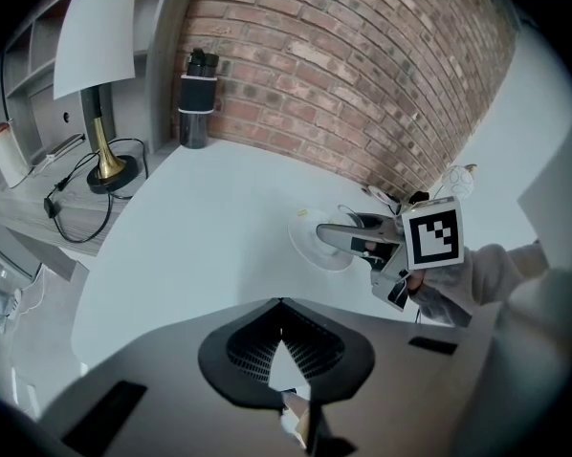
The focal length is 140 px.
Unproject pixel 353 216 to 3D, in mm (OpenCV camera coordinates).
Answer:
(119, -21, 244)

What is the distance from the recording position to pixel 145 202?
0.186m

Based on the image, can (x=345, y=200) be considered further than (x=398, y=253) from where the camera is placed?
Yes

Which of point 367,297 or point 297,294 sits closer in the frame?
point 297,294

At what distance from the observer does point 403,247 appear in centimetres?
13.7

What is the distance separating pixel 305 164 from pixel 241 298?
50.2cm

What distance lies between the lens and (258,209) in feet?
0.911

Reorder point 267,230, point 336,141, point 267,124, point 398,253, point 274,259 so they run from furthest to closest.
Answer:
point 336,141 > point 267,124 > point 267,230 > point 274,259 > point 398,253

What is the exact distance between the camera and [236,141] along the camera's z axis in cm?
44.4

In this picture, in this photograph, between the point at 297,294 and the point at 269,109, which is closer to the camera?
the point at 297,294

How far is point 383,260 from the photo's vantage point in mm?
172

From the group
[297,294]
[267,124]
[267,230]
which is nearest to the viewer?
[297,294]

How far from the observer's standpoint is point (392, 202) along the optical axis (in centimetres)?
67.2

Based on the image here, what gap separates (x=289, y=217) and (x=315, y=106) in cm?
39.2

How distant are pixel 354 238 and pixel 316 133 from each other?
444 millimetres

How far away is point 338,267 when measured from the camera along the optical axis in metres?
0.247

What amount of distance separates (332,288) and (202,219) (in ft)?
0.796

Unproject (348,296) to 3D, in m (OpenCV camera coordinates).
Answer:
(0.109, 0.117, 0.225)

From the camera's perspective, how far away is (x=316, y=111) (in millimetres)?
397

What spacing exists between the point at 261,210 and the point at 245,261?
11.4 centimetres

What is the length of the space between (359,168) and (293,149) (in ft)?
1.025

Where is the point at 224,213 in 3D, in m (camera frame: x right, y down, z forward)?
(-0.108, -0.026, 0.240)

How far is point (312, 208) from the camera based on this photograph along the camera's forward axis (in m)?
0.322
